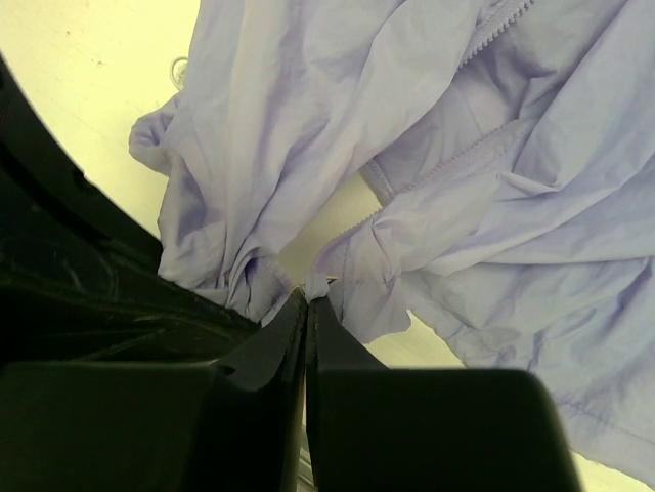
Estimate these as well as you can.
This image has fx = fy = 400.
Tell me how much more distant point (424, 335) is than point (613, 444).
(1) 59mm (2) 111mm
1
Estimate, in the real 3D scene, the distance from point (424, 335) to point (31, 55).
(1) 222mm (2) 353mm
2
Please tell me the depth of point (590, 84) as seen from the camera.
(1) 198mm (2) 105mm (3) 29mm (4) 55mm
1
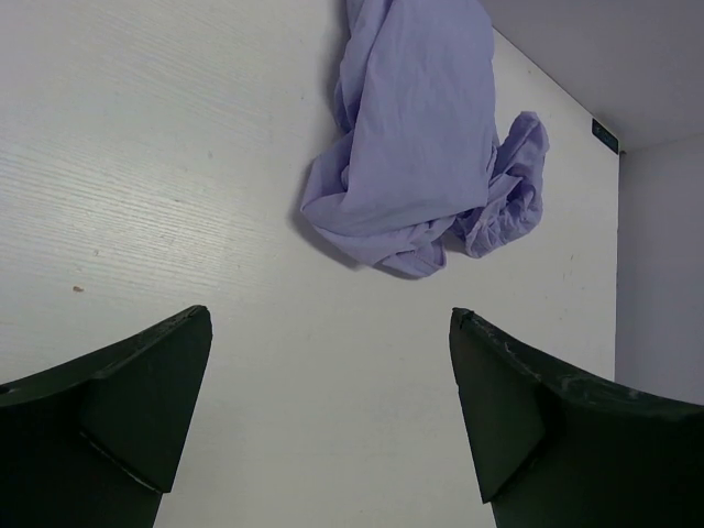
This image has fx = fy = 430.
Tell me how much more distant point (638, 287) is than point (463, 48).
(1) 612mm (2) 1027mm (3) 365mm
3
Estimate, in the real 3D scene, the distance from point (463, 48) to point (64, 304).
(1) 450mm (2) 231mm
1
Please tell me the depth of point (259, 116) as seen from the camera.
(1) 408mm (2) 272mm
1
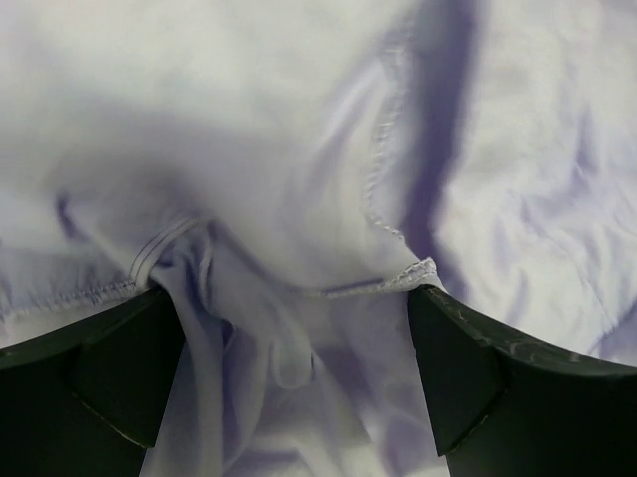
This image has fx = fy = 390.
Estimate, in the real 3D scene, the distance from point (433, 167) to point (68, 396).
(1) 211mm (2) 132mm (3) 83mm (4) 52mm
2
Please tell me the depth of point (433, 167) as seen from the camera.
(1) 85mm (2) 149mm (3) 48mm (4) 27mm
2
